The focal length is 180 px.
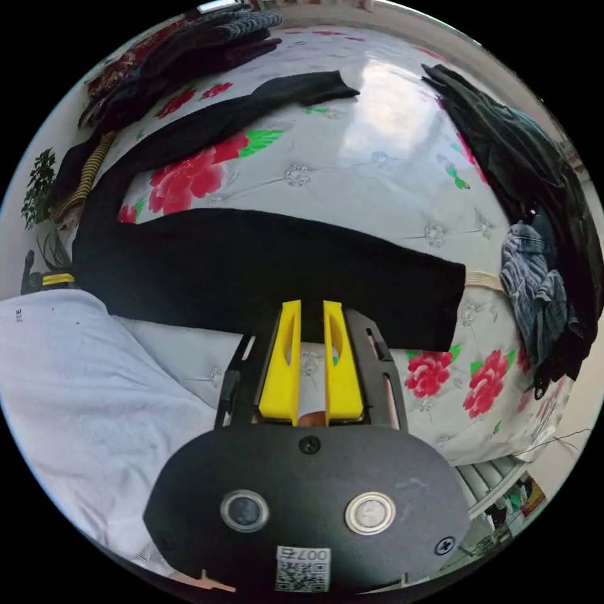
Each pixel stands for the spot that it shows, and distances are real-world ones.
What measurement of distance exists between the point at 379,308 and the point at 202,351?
12.84 inches

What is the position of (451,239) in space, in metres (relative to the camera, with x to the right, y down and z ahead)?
(0.271, -0.128, 0.239)

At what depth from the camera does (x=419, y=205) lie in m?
0.24

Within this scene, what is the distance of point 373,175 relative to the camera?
247 millimetres

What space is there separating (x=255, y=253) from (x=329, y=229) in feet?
0.41

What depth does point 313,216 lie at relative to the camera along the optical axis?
10.51 inches

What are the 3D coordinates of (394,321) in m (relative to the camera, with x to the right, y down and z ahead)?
(0.144, 0.018, 0.258)

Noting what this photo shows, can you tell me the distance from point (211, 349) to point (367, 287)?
0.970 feet

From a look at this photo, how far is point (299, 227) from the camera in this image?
0.27m

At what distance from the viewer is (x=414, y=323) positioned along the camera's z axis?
0.26 m

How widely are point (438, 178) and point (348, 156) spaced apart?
18.7 cm

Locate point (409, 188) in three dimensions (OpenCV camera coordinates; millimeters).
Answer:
(191, -219, 239)

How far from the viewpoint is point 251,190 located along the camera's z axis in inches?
11.00

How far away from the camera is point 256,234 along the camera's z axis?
0.28 metres

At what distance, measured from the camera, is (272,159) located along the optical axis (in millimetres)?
268

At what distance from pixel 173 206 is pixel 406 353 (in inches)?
22.26

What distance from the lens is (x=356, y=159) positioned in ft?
0.81

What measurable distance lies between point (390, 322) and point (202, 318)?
32.6 centimetres
